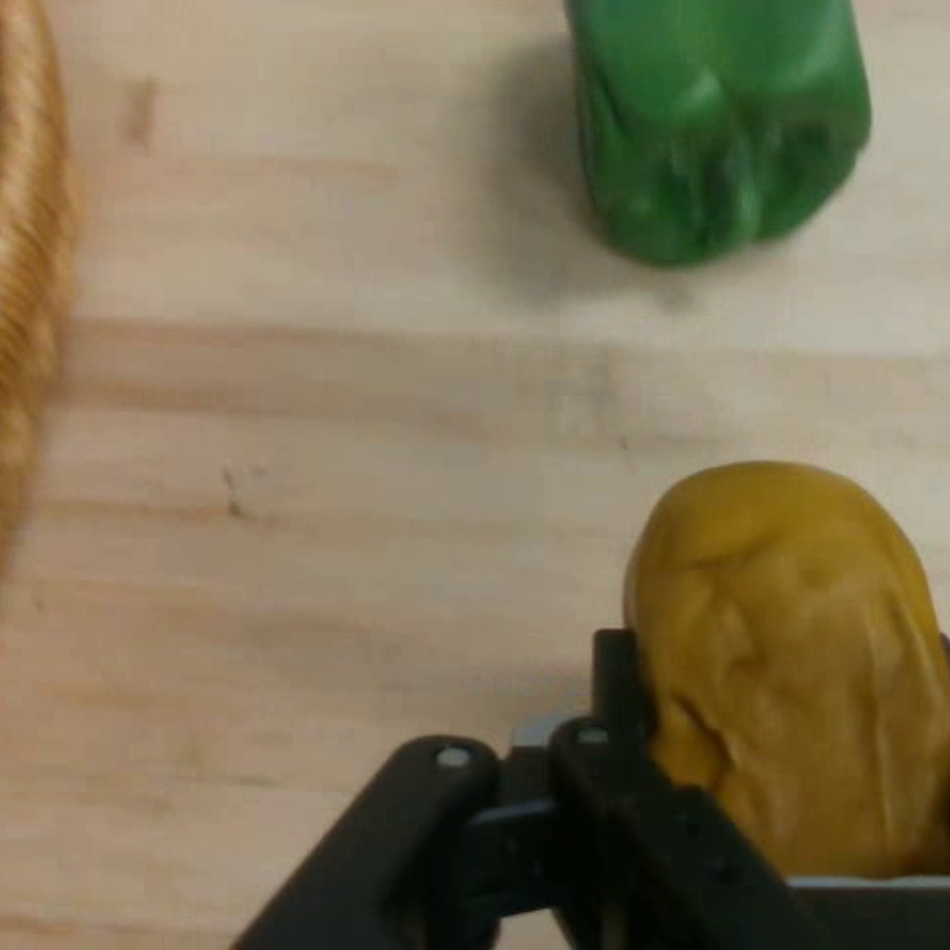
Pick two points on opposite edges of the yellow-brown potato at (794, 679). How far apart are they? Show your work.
True size ≈ 3.7 cm
Edges: (655, 710), (942, 648)
Size in pixels = sqrt((942 - 655)^2 + (710 - 648)^2) = 294 px
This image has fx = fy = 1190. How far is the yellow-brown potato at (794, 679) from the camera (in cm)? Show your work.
Depth = focal length * true size / size in pixels = 1190 * 3.7 / 294 = 15.0 cm
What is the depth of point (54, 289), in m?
0.28
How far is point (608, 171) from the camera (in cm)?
26.4
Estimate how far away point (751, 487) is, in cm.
16.8
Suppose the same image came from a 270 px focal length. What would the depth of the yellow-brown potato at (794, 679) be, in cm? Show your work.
Depth = focal length * true size / size in pixels = 270 * 3.7 / 294 = 3.4 cm
